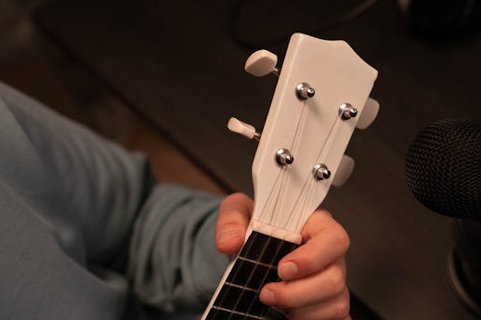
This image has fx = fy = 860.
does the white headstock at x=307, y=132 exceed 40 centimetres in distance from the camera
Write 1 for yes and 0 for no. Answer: 1
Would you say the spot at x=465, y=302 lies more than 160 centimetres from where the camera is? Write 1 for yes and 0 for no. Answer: 0
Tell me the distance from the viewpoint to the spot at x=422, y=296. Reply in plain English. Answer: About 76.4 centimetres from the camera.
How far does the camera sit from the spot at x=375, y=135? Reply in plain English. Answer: 85.7 centimetres, roughly.
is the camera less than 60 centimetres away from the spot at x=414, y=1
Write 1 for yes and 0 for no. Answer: 0
